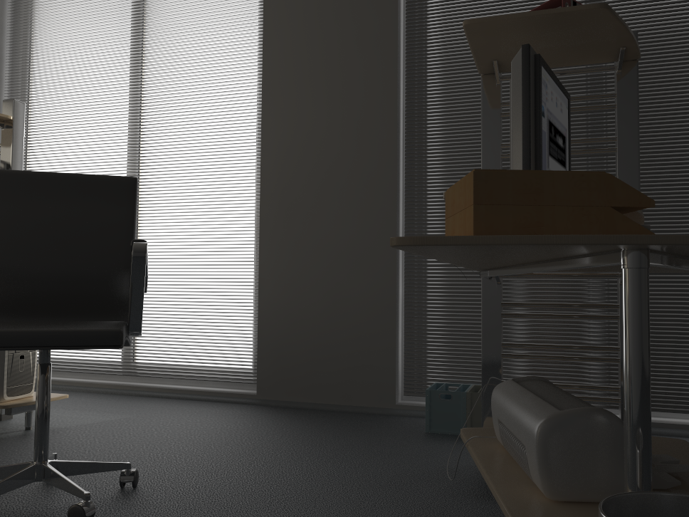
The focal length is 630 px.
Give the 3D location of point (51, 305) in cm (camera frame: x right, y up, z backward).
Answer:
(-97, -15, -209)

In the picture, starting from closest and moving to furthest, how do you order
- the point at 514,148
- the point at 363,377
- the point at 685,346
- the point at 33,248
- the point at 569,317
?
the point at 514,148 < the point at 33,248 < the point at 569,317 < the point at 685,346 < the point at 363,377

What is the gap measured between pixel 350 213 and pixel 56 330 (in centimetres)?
200

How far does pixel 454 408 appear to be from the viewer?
285 centimetres

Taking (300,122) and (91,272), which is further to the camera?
(300,122)

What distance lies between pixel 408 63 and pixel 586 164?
1.08 m

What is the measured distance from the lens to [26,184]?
2.16 meters

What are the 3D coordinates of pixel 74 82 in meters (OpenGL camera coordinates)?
(-1.77, 1.15, -4.12)

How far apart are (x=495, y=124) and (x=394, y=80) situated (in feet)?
3.80

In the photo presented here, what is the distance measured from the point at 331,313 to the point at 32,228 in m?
1.69

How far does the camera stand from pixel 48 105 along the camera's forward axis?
4342mm

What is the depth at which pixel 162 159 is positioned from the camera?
403 cm

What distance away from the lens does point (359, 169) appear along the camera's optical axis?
342cm

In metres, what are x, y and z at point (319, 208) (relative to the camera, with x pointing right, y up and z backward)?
(-0.14, 0.28, -3.48)

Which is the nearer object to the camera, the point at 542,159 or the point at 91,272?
the point at 542,159

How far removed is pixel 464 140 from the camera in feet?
10.9

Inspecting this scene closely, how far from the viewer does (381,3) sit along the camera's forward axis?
3423mm

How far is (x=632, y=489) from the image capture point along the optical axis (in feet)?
3.30

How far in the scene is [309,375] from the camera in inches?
136

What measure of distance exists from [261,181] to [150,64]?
44.6 inches

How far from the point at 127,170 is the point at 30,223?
1963 mm

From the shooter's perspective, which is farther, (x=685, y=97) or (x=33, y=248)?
(x=685, y=97)

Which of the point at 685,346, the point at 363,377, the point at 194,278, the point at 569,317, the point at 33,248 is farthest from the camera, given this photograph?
the point at 194,278
